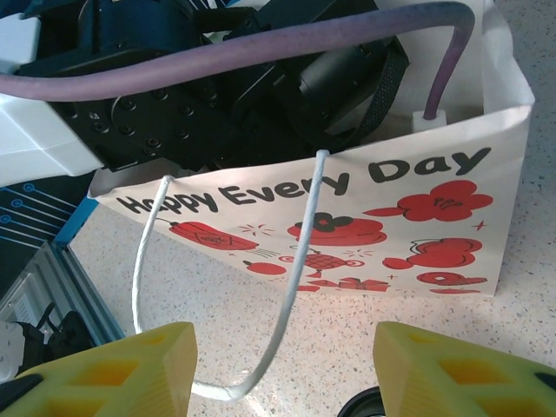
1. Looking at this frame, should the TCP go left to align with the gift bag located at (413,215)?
No.
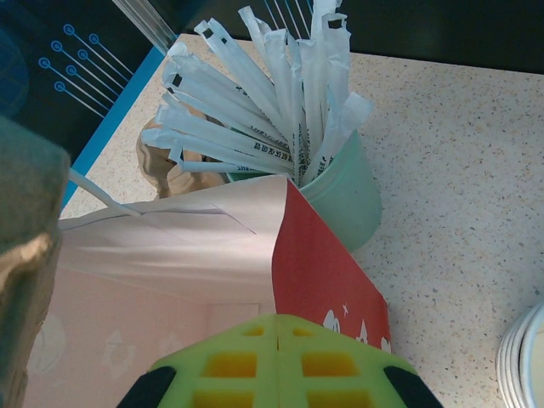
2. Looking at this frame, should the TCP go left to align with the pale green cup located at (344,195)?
No.
